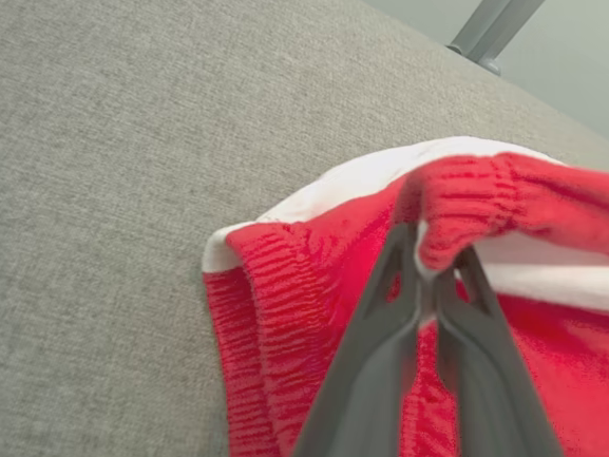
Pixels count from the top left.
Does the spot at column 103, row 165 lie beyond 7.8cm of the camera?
yes
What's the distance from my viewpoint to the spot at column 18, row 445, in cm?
approx. 13.5cm
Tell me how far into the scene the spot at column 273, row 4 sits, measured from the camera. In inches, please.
approx. 10.7in
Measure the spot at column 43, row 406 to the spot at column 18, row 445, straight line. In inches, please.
approx. 0.4in
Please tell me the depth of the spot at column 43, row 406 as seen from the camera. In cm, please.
approx. 14.0cm
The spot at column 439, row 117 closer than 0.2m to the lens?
no
